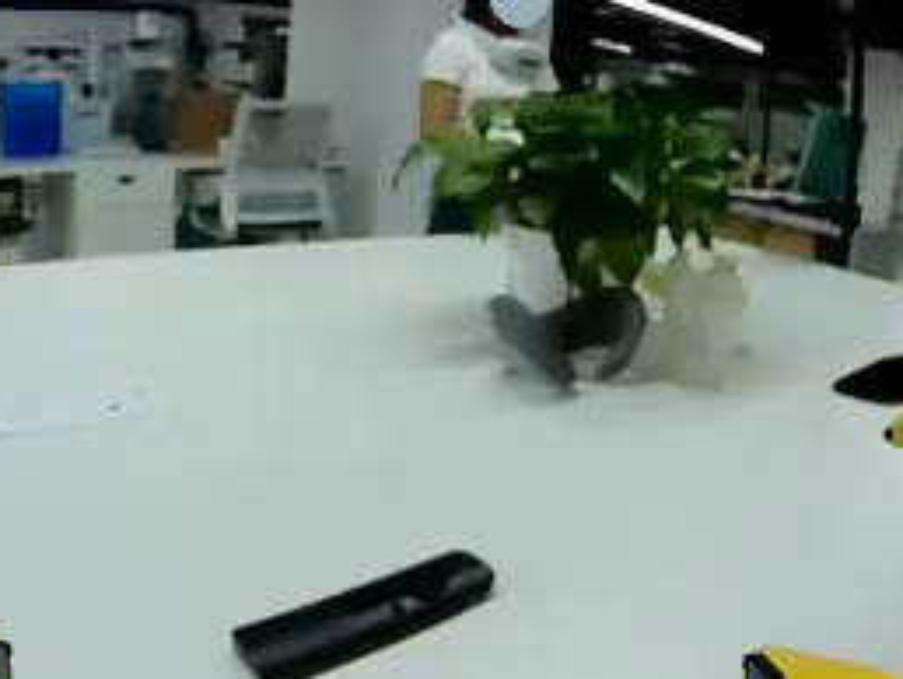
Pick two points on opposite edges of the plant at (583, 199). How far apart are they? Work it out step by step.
Real span: about 21.9 cm
Opposite edges: (572, 95), (593, 290)
Span in pixels = sqrt((593 - 572)^2 + (290 - 95)^2) = 196 px
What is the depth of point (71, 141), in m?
2.839
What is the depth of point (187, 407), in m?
0.618
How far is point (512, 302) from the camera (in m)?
0.713
